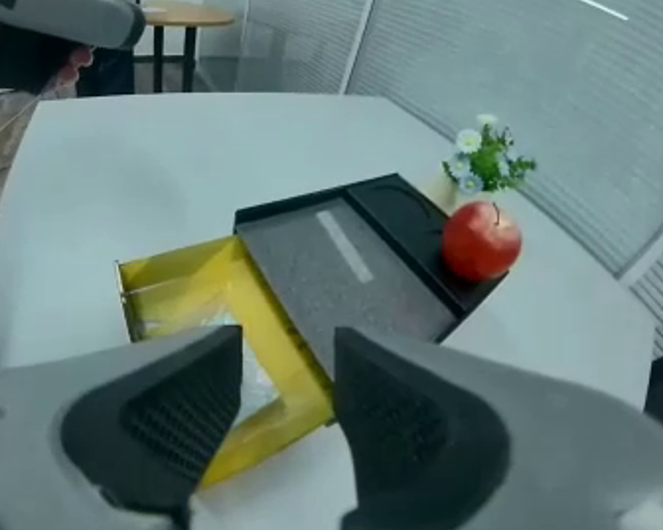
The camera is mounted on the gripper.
### Depth estimate for the spot at pixel column 218, row 280, please.
Around 12.1 in.

### I'd like the distance from the camera to the drawer at column 176, row 286.
Around 11.3 in.

### How far into the scene is the spot at pixel column 38, row 359, counting from the camera?
Around 7.7 in.

